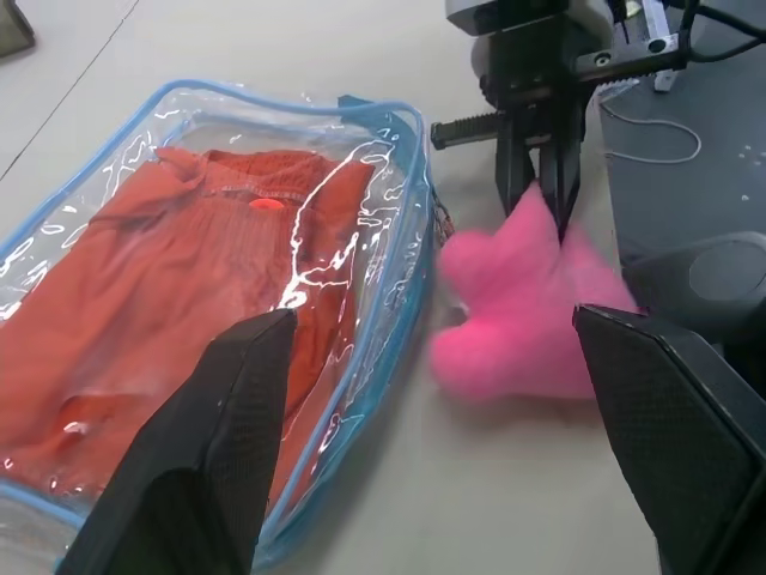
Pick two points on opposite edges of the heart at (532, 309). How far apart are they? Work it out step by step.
Physical size ≈ 9.2 cm
Edges: (442, 383), (599, 256)
Apparent size = sqrt((599 - 442)^2 + (383 - 256)^2) = 202 px
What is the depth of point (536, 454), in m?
0.192
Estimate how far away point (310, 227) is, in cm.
23.5
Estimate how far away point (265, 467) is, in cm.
7.7
